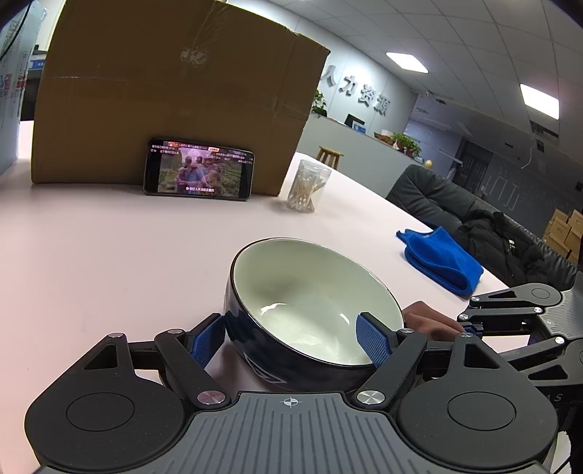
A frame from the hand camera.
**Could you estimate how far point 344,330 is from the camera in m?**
Its depth is about 0.187 m.

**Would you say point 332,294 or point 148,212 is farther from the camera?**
Point 148,212, by depth.

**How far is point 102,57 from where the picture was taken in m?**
Maybe 0.202 m.

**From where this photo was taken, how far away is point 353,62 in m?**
Approximately 3.698 m.

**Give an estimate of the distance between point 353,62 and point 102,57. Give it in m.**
Estimated: 4.774 m.

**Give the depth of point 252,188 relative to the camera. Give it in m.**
It's 0.434 m away.

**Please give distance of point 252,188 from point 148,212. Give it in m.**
Somewhere around 0.194 m.

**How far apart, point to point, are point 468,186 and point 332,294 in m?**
My estimate is 6.131 m.

